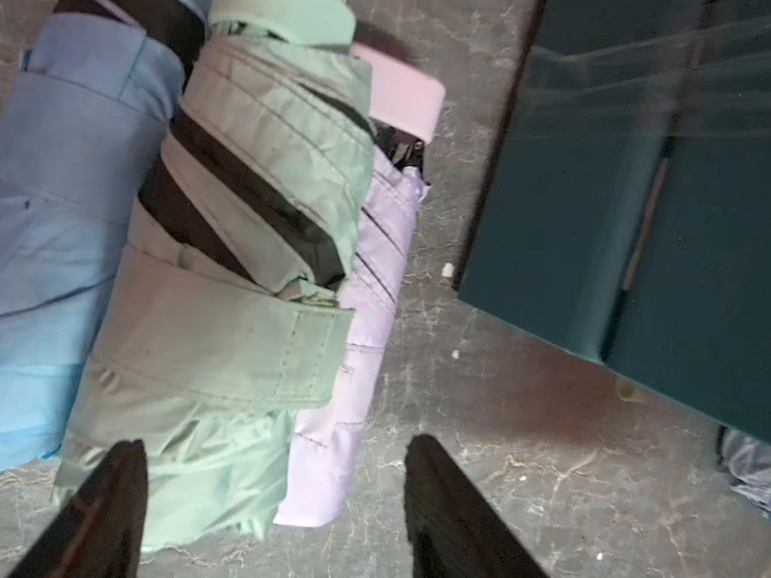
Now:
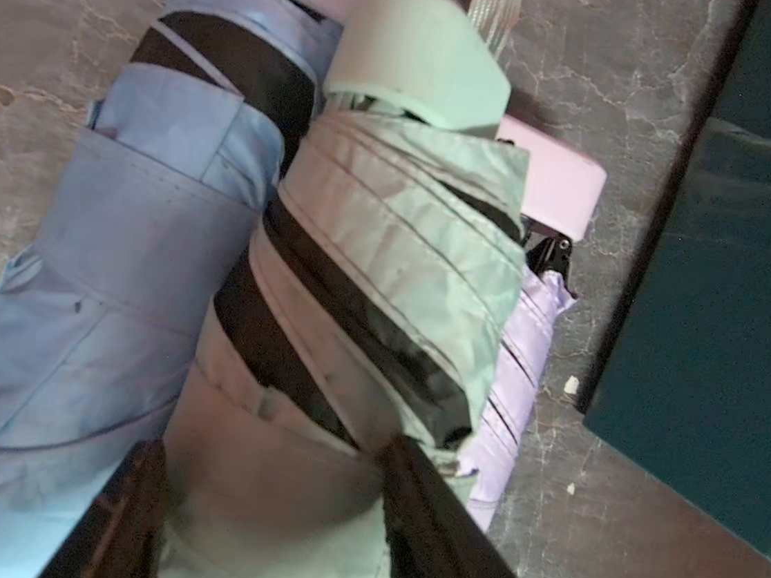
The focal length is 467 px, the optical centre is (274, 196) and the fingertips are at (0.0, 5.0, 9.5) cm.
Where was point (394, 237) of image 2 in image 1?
[267, 124]
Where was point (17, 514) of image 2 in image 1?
out of view
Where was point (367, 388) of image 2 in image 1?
[261, 240]
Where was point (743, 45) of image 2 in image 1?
out of view
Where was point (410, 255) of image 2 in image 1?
[280, 137]
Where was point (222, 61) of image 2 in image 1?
[127, 4]
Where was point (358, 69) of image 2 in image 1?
[230, 2]
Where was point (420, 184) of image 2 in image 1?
[283, 85]
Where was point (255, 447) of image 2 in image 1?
[178, 290]
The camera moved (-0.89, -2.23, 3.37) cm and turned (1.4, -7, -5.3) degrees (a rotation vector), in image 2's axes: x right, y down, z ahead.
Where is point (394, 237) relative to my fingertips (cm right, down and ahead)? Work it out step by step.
In image 1: (267, 124)
Lens distortion: small, but non-square pixels can throw off triangulation
Depth by eye ~ 9.2 cm
Right of the camera = (x - centre x) * depth / focal length = (394 - 274) * 9.2 / 467 = 2.4 cm
Down from the camera = (y - centre y) * depth / focal length = (237 - 196) * 9.2 / 467 = 0.8 cm
From the fingertips = (right, down, depth) - fingertips = (2.4, 0.8, 9.2) - (0.0, 5.0, 9.5) = (2.4, -4.2, -0.3) cm
Between the fingers? no
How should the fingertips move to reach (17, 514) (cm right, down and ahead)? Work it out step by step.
In image 1: out of view, so can't triangulate
Depth by eye ~ 9.7 cm
Right of the camera ~ -5.3 cm
Down from the camera ~ 6.2 cm
From the fingertips = (right, down, depth) - fingertips = (-5.3, 6.2, 9.7) - (0.0, 5.0, 9.5) = (-5.3, 1.2, 0.2) cm
Between the fingers? no
